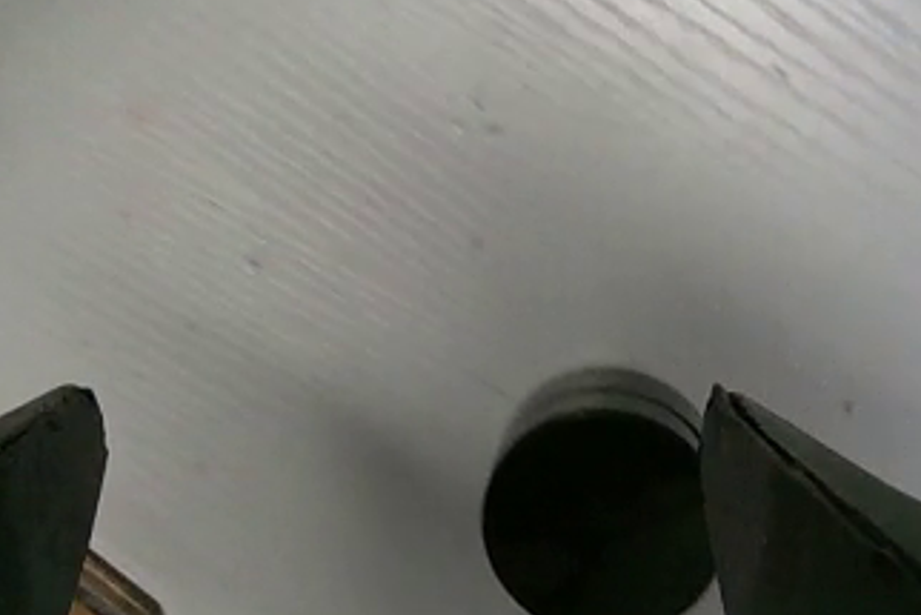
[request] How far is the round black pot at [599, 510] from the end effector fingertips?
[reply] ~2.7 in.
